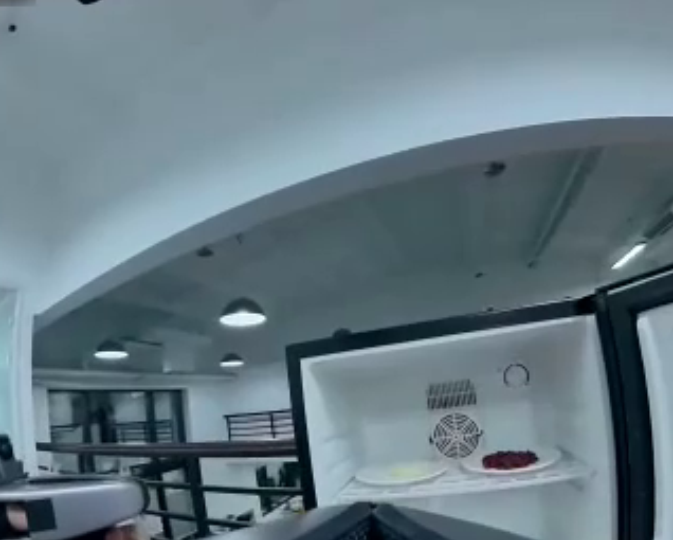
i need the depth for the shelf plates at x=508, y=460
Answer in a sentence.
The shelf plates at x=508, y=460 have a depth from the camera of 14.5in.
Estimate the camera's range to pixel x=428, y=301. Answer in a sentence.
The distance from the camera to pixel x=428, y=301 comes out to 201.0in.
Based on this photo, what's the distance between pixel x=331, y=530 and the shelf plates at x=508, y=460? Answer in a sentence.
The actual distance between pixel x=331, y=530 and the shelf plates at x=508, y=460 is close to 17.0in.
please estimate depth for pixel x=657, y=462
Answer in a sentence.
The depth of pixel x=657, y=462 is 7.0in.
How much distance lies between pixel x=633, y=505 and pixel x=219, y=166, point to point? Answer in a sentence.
Pixel x=219, y=166 lies at a distance from pixel x=633, y=505 of about 84.0in.
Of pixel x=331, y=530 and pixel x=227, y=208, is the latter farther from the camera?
Yes.
